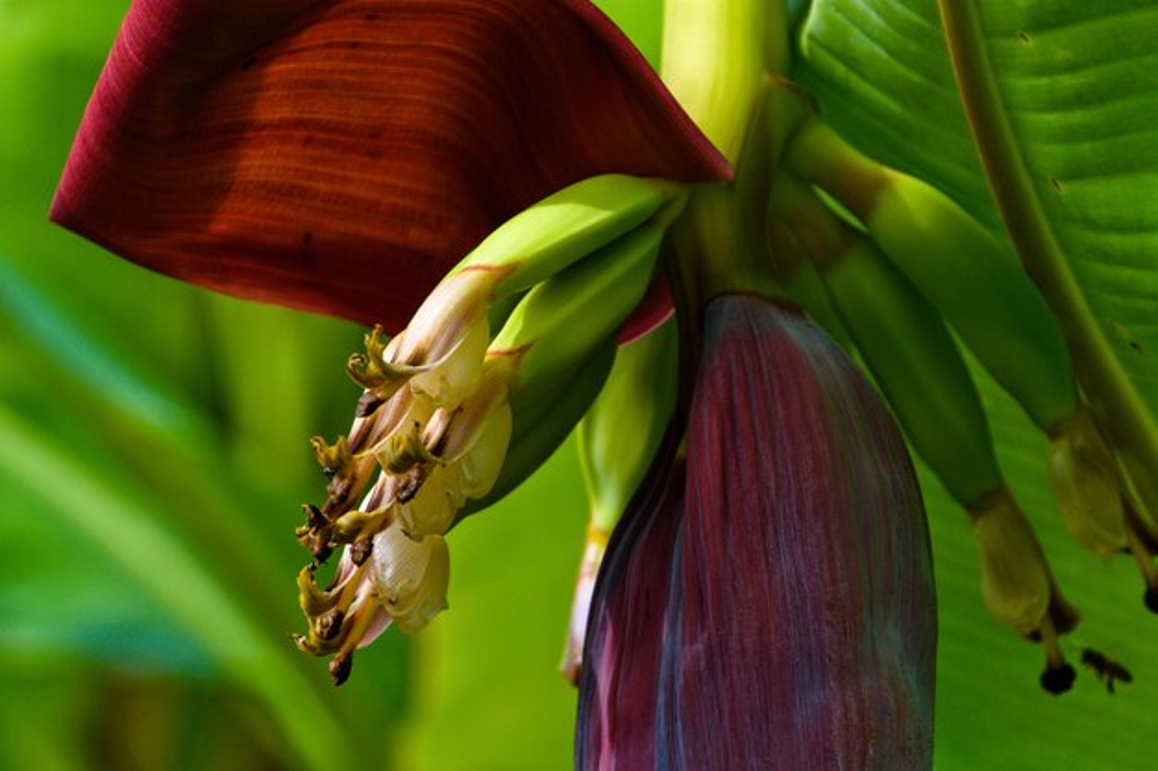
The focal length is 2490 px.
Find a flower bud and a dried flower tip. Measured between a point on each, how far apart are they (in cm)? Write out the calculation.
Flower bud: at (409, 577), depth ~ 58.1 cm
Dried flower tip: at (1088, 485), depth ~ 64.3 cm
Difference across the image ~ 17.2 cm
Depth difference = 64.3 - 58.1 = 6.2 cm
Distance = sqrt(difference across the image**2 + depth difference**2) = sqrt(17.2**2 + 6.2**2) = 18.3 cm
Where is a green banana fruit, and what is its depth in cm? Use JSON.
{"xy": [620, 455], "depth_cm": 69.2}
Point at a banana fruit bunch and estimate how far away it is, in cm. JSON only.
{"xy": [472, 402], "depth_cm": 57.2}
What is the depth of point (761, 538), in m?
0.568
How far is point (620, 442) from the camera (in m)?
0.692
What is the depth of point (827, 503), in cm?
57.0
